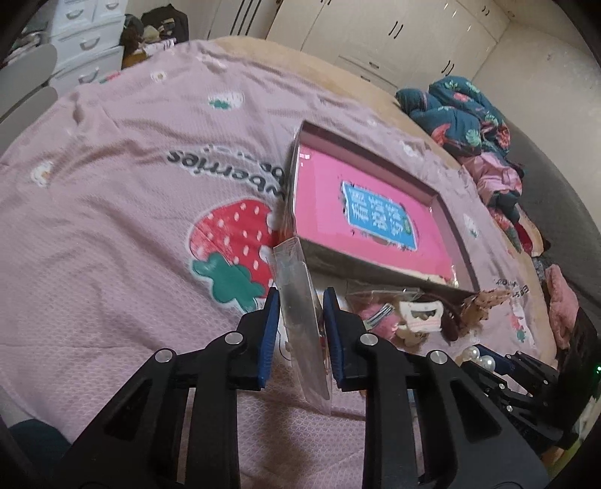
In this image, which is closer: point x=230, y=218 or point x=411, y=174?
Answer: point x=230, y=218
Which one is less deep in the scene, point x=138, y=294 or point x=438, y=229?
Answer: point x=138, y=294
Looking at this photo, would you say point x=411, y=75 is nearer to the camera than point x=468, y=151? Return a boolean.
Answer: false
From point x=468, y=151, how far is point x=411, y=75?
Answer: 1829 millimetres
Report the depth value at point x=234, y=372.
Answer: 63 millimetres
